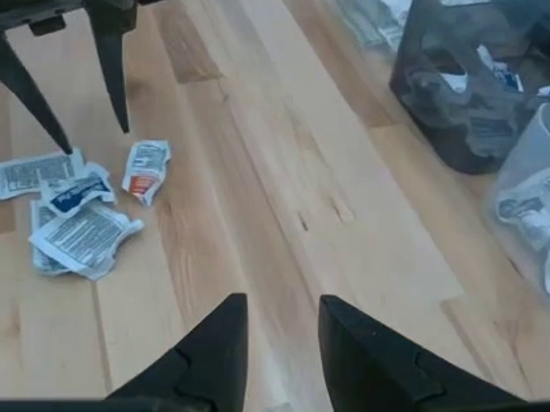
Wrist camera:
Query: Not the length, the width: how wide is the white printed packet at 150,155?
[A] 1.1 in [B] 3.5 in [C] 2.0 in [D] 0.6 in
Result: A
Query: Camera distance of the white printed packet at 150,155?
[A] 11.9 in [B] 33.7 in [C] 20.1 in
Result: A
